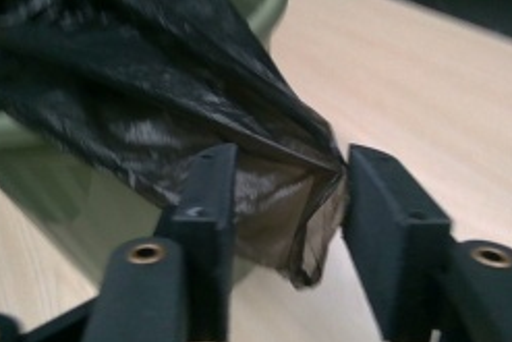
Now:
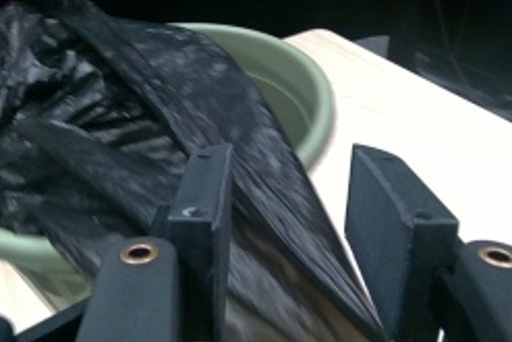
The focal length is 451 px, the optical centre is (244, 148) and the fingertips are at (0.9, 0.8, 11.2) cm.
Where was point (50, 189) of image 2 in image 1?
[12, 84]
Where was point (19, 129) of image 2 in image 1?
out of view
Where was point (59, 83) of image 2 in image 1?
out of view
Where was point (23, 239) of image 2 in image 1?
out of view
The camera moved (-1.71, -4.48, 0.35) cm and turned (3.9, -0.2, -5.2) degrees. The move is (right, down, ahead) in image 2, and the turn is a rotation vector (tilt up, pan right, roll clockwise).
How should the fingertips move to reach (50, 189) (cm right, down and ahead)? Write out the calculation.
Match in image 1: (12, 84)
Lens distortion: small
Without the rotation = (12, 84) rotated by (-3.9, 0.2, 5.2) degrees = (21, 95)
Shift in y = 95 - 189 = -94 px
Pixels from centre = 95 - 148 = -53 px
Depth = (focal length * move down - pixels from centre * move ahead) / shift = (451 * (-4.48) - (-53) * 0.35) / (-94) = (-2020.48 - (-18.55)) / (-94) = -2001.93 / (-94) = 21.3 cm
Right of the camera = (x - centre x) * depth / focal length = (50 - 244) * 21.3 / 451 = -9.2 cm
Down from the camera = (y - centre y) * depth / focal length = (189 - 148) * 21.3 / 451 = 1.9 cm
From the fingertips = (right, down, depth) - fingertips = (-9.2, 1.9, 21.3) - (0.9, 0.8, 11.2) = (-10.1, 1.1, 10.1) cm
Would closing now pinch that exact spot? no
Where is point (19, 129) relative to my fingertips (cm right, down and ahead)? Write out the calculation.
Match in image 1: out of view, so can't triangulate
Estimated depth: about 22.3 cm
Right of the camera = (x - centre x) * depth / focal length = (19 - 244) * 22.3 / 451 = -11.1 cm
Down from the camera = (y - centre y) * depth / focal length = (129 - 148) * 22.3 / 451 = -0.9 cm
From the fingertips = (right, down, depth) - fingertips = (-11.1, -0.9, 22.3) - (0.9, 0.8, 11.2) = (-12.0, -1.7, 11.1) cm
Would closing now pinch that exact spot? no
